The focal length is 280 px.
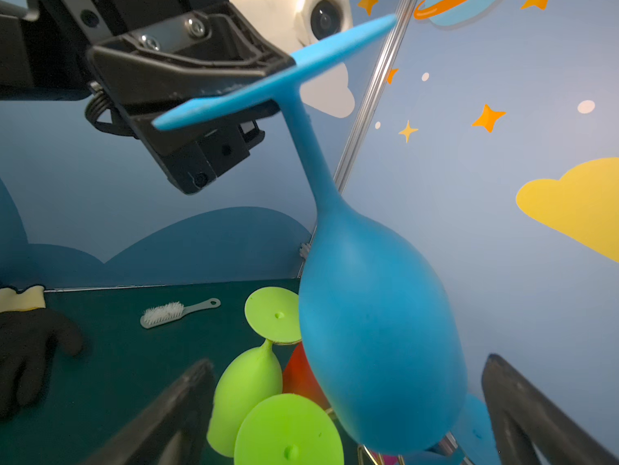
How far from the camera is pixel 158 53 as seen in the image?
0.376ft

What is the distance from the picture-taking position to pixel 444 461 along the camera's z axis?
0.935 feet

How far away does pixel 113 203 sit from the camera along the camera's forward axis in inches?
26.23

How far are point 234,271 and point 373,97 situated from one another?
643 mm

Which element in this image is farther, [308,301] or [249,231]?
[249,231]

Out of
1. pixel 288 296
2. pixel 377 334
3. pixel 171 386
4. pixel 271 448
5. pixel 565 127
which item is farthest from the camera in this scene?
pixel 565 127

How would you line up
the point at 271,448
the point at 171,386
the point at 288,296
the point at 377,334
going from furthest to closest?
the point at 288,296 > the point at 271,448 > the point at 377,334 > the point at 171,386

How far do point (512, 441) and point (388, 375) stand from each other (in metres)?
0.044

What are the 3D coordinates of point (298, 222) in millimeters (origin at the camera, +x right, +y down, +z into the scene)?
(-31, -34, 907)

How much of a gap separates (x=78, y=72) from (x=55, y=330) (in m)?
0.509

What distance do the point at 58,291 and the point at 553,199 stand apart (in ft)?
3.170

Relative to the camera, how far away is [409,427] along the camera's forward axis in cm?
12.2

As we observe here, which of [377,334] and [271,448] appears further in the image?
[271,448]

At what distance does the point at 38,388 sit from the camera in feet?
1.554

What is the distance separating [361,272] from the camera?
0.107m

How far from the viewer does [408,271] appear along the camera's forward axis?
0.367ft

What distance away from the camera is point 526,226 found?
1.510 ft

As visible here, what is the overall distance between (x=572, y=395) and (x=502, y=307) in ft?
0.480

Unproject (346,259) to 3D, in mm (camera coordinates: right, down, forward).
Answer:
(15, 10, 109)

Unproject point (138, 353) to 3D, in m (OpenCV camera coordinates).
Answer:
(-0.316, 0.209, 0.578)

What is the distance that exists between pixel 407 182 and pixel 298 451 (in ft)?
1.975

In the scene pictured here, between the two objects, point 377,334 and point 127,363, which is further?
point 127,363

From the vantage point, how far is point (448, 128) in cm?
59.0
